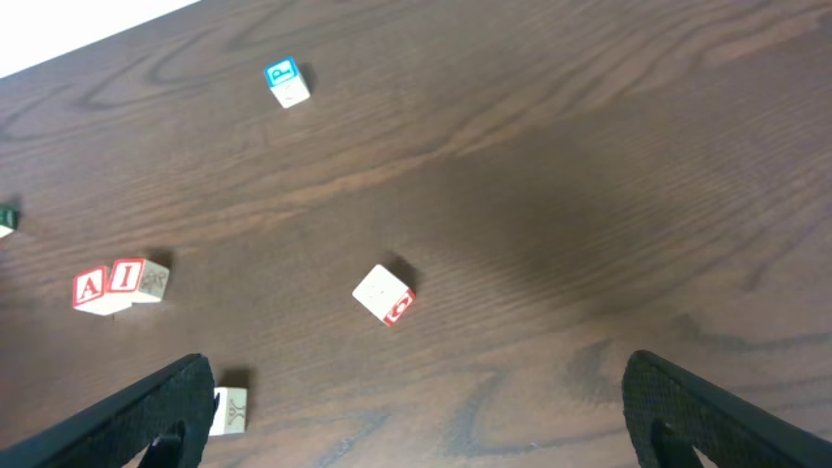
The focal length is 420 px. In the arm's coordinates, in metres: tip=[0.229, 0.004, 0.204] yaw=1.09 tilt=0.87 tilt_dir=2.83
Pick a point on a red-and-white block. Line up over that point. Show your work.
Red-and-white block: at (382, 293)
Going straight down, the gripper lands at: (476, 411)
Gap right in the image ≈ -0.059 m
Gap up in the image ≈ 0.077 m
Image right, in the arm's axes = (cos(yaw), sin(yaw)) = (cos(1.09), sin(1.09)) = (0.462, 0.887)
Image up, in the arm's axes = (-sin(yaw), cos(yaw)) = (-0.887, 0.462)
Move = gap right · image right + gap up · image up = -0.059 · (0.462, 0.887) + 0.077 · (-0.887, 0.462) = (-0.096, -0.017) m
New position = tip + move = (0.229, 0.004) + (-0.096, -0.017) = (0.133, -0.013) m
Length of the move = √((-0.096)² + (-0.017)²) = 0.097 m
Lined up before moving (within 0.02 m)? 0.097 ≥ 0.02, so no
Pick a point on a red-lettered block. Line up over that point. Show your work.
Red-lettered block: at (94, 300)
Going straight down, the gripper lands at: (476, 411)
Gap right in the image ≈ -0.306 m
Gap up in the image ≈ 0.082 m
Image right, in the arm's axes = (cos(yaw), sin(yaw)) = (cos(1.09), sin(1.09)) = (0.462, 0.887)
Image up, in the arm's axes = (-sin(yaw), cos(yaw)) = (-0.887, 0.462)
Move = gap right · image right + gap up · image up = -0.306 · (0.462, 0.887) + 0.082 · (-0.887, 0.462) = (-0.214, -0.234) m
New position = tip + move = (0.229, 0.004) + (-0.214, -0.234) = (0.015, -0.230) m
Length of the move = √((-0.214)² + (-0.234)²) = 0.317 m
Lined up before moving (within 0.02 m)? 0.317 ≥ 0.02, so no
